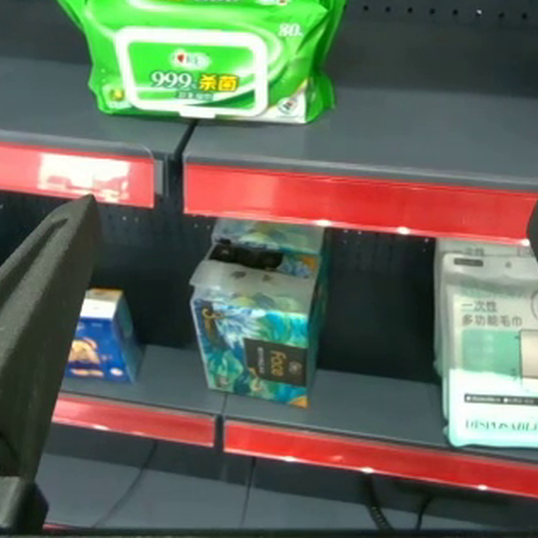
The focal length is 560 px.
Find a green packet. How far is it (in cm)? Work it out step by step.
Position in the image: (210, 43)
Edges: (87, 40), (328, 50)
Size in the image = √((328 − 87)² + (50 − 40)²) = 241 px
Actual size ≈ 18.5 cm
Distance from the camera = focal length × actual size ÷ size in the image = 560 × 18.5 ÷ 241 = 43.0 cm
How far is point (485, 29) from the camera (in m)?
0.595
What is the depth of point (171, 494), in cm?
94.0
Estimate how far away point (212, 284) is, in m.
0.602
